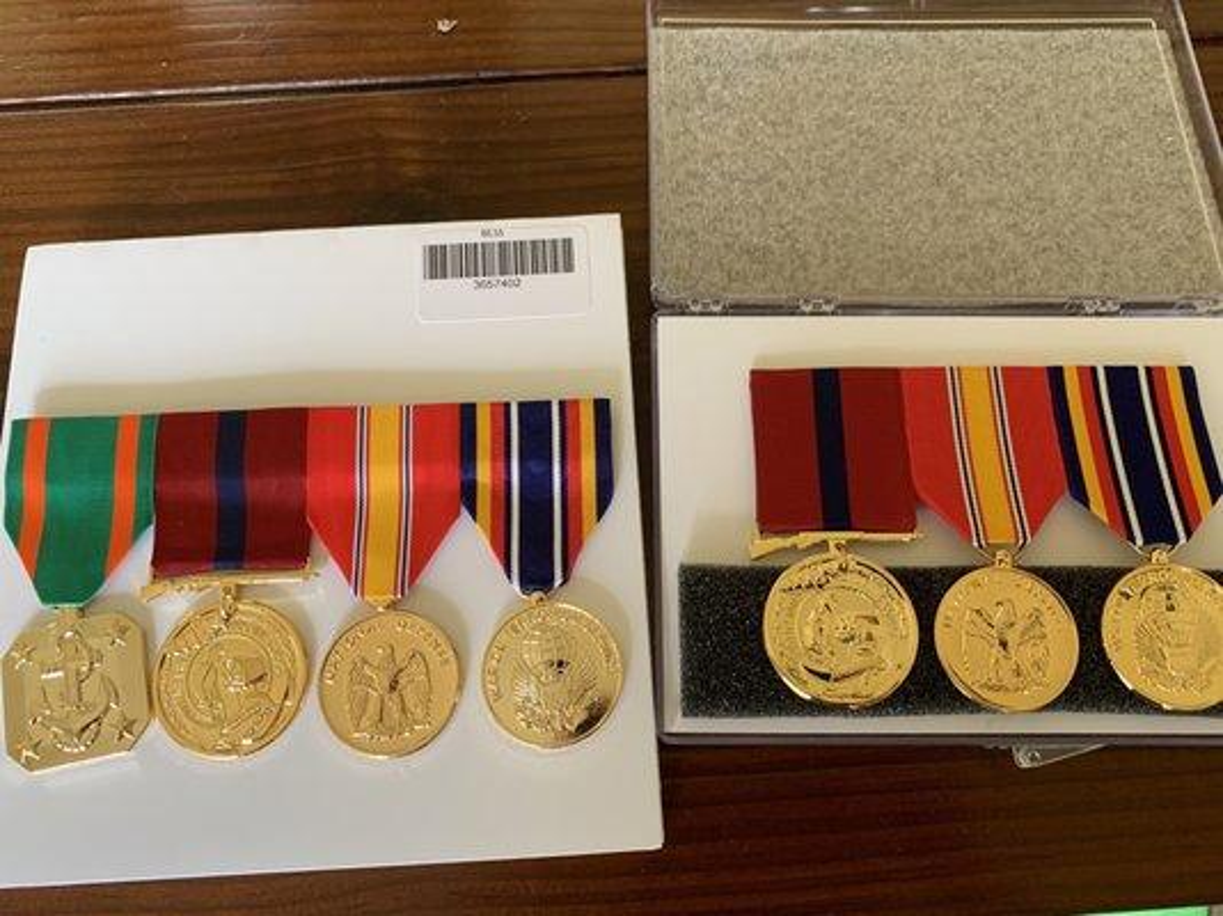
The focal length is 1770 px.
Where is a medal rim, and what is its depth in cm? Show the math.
Position in the image: (878, 573)
Edges: (766, 601), (917, 656)
Size in pixels = sqrt((917 - 766)^2 + (656 - 601)^2) = 161 px
True size: about 3.6 cm
Distance = focal length * true size / size in pixels = 1770 * 3.6 / 161 = 39.6 cm
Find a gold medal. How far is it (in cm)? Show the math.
Position in the image: (230, 676)
Edges: (195, 752), (266, 580)
Size in pixels = sqrt((266 - 195)^2 + (752 - 580)^2) = 186 px
True size: about 4.2 cm
Distance = focal length * true size / size in pixels = 1770 * 4.2 / 186 = 40.0 cm
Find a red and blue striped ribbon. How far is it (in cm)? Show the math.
Position in the image: (537, 482)
Edges: (534, 591), (539, 401)
Size in pixels = sqrt((539 - 534)^2 + (591 - 401)^2) = 190 px
True size: about 4.4 cm
Distance = focal length * true size / size in pixels = 1770 * 4.4 / 190 = 41.0 cm
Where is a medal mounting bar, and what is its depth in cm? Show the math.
Position in the image: (223, 582)
Edges: (140, 589), (317, 573)
Size in pixels = sqrt((317 - 140)^2 + (589 - 573)^2) = 178 px
True size: about 4.0 cm
Distance = focal length * true size / size in pixels = 1770 * 4.0 / 178 = 39.8 cm
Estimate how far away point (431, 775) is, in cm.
38.9
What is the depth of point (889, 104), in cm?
46.6
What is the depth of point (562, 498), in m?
0.408
